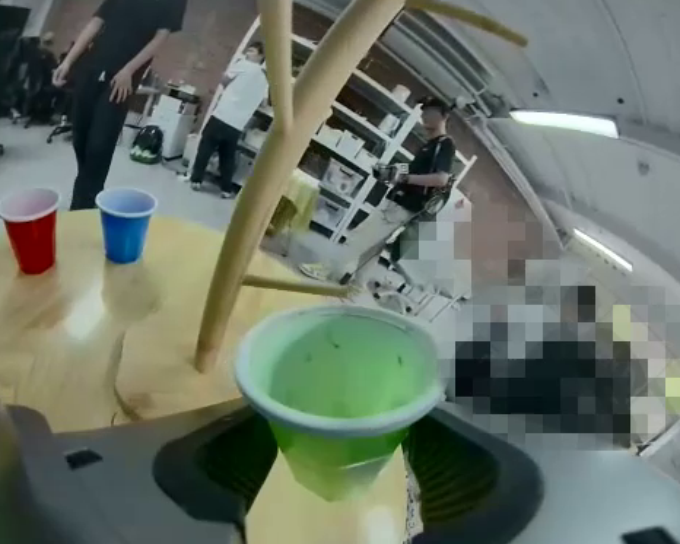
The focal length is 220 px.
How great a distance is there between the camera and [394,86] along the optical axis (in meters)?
2.65

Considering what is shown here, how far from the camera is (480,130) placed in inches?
110.52

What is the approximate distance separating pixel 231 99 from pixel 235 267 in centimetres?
237.7

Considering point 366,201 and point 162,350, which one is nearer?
point 162,350

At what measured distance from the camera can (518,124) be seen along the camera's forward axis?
236.4cm

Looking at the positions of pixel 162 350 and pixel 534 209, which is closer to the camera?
pixel 162 350

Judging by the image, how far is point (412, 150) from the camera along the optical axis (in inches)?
122.84

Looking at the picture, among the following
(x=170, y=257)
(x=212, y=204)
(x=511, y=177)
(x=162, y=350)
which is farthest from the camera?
(x=511, y=177)

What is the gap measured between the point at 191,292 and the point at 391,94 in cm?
292.0

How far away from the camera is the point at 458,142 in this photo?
3.15 meters

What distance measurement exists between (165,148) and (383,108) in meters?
2.87

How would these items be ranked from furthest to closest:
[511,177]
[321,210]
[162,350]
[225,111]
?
[511,177] → [321,210] → [225,111] → [162,350]

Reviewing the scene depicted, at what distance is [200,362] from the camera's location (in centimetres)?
17.8

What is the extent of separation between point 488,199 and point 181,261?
4.83m

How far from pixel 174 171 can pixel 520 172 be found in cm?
518.3

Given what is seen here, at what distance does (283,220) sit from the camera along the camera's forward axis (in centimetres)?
215.8

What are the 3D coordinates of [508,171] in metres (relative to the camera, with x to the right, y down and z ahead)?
(3.023, -1.884, 3.274)

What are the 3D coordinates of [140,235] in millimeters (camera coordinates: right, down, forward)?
(-246, -50, 221)

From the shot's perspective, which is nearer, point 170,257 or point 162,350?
point 162,350

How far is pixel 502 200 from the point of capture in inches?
147.78

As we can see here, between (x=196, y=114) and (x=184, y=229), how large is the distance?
3.27 metres

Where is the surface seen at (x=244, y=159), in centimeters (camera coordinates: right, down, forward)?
(-109.7, -130.8, 232.9)

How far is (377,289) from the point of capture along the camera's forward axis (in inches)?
101.36
